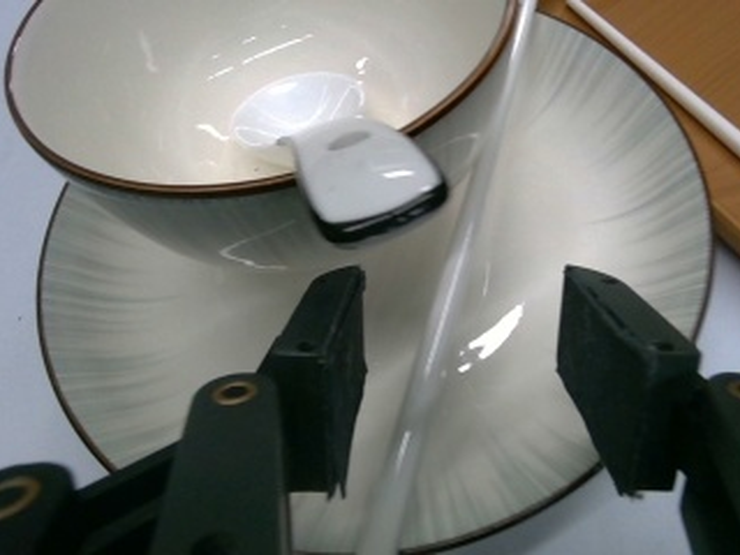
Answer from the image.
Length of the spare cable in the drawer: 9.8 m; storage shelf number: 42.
hey which is further back, the point at (493, 398) or the saucer near (602, 174)
Answer:
Probably the saucer near (602, 174).
What is the distance between the chopstick near (454, 283) and the saucer near (602, 174), measured point to point?
Answer:
That's roughly 58 mm.
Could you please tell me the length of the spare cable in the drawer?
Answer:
The spare cable in the drawer is 9.8 m long.
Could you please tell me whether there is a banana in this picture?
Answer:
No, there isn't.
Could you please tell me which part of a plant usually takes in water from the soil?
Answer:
The roots usually take in water from the soil.
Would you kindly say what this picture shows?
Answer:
It shows a robot gripper's dark jaws over some tableware, including a plate, a bowl holding a spoon, and thin pale sticks, with a wooden surface in the corner.
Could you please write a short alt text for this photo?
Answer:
A bowl with a white spoon in it sits on a brown-rimmed plate, with a pale stick lying across the plate and dark gripper jaws in front.
